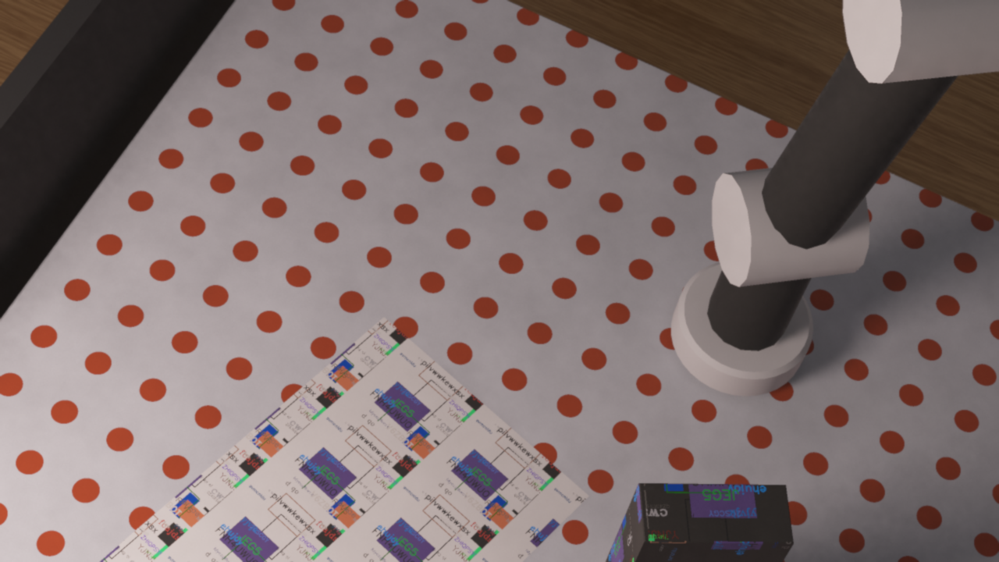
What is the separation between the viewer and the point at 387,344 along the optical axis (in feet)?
4.90

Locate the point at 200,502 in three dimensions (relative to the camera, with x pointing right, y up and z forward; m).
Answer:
(-0.213, -0.158, 1.408)

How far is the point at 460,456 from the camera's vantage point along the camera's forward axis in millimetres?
1452

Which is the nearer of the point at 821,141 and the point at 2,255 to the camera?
the point at 821,141

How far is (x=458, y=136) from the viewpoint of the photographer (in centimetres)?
160.2

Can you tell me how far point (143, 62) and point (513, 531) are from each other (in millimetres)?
491

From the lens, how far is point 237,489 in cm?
141.6

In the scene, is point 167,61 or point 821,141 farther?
point 167,61

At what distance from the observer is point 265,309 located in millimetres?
1496

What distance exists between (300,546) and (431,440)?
0.13 metres

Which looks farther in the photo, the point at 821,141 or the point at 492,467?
the point at 492,467

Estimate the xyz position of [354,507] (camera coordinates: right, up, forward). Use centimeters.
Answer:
(-10.4, -16.3, 142.0)

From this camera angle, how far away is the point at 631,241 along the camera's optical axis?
1569 mm

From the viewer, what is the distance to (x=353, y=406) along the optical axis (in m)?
1.46

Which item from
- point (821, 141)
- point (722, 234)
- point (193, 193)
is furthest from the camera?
point (193, 193)

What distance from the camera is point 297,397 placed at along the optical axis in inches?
57.50

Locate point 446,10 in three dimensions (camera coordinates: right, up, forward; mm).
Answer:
(-45, 229, 1668)

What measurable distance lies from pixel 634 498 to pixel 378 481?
238mm

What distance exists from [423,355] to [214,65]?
31.4cm

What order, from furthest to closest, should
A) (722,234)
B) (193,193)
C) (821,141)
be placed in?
(193,193) → (722,234) → (821,141)

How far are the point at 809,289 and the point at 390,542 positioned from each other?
40.3 centimetres

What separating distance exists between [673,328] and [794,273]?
0.537ft

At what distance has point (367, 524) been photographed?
1414mm
